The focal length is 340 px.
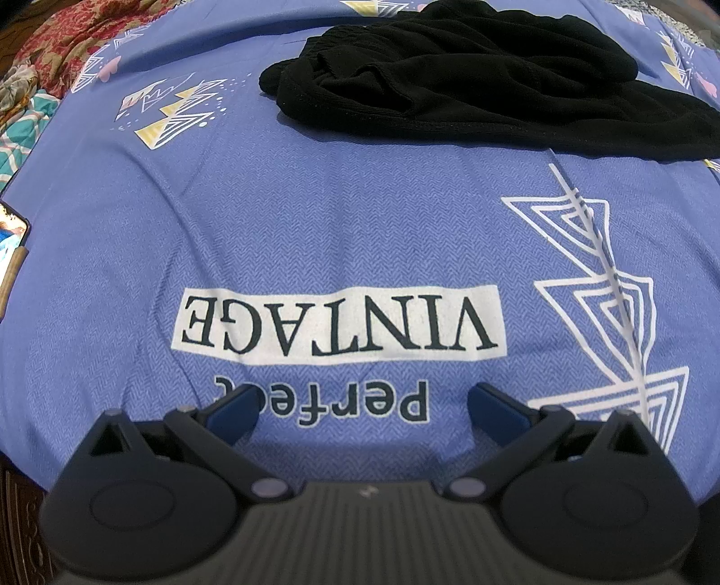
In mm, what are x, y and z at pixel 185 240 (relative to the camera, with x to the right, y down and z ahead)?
(-108, -40, 173)

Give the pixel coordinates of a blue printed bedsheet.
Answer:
(314, 224)

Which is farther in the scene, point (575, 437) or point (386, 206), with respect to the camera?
point (386, 206)

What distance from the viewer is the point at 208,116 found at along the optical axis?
9.36 inches

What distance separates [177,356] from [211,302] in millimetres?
33

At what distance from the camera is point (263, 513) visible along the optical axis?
5.1cm

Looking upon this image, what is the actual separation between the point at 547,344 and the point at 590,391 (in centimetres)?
3.2

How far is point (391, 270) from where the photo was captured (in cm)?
16.2

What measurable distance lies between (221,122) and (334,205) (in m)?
0.151

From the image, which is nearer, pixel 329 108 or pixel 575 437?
pixel 575 437

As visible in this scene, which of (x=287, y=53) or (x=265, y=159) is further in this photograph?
(x=287, y=53)

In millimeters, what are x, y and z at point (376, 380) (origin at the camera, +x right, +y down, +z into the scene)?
(3, 30, 138)

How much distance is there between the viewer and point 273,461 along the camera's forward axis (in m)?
0.127

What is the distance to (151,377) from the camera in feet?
0.451

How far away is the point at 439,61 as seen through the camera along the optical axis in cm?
20.3

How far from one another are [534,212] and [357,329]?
12.7cm

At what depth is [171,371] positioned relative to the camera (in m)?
0.139

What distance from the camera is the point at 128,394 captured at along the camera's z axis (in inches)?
5.21
